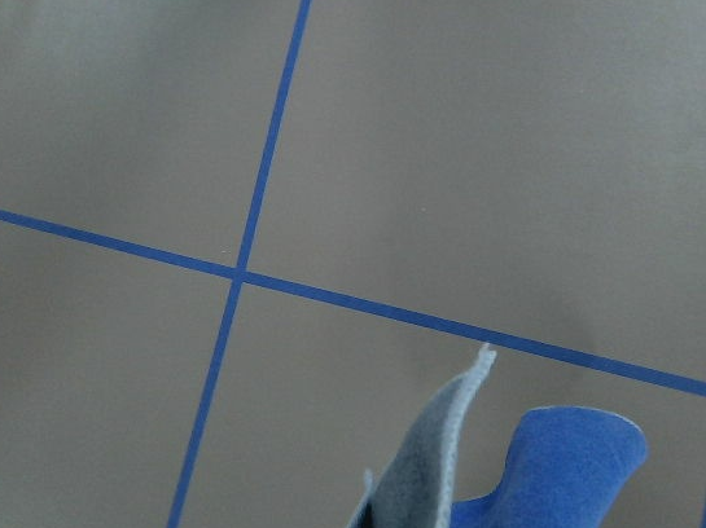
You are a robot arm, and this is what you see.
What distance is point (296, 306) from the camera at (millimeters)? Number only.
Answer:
508
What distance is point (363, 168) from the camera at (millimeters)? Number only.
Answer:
508
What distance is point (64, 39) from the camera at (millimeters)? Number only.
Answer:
617
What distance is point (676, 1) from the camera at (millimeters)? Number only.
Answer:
455
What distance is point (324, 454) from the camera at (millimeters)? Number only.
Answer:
484
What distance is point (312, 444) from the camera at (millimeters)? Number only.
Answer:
488
